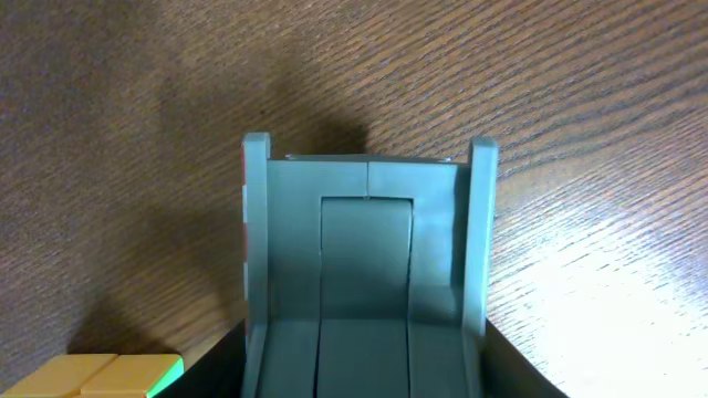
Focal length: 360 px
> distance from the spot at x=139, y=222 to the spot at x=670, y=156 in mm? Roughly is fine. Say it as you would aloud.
One hundred ninety-six millimetres
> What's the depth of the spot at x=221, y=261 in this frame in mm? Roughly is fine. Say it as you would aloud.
One hundred thirty-six millimetres
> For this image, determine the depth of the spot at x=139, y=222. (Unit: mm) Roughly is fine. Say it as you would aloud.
One hundred thirty-five millimetres
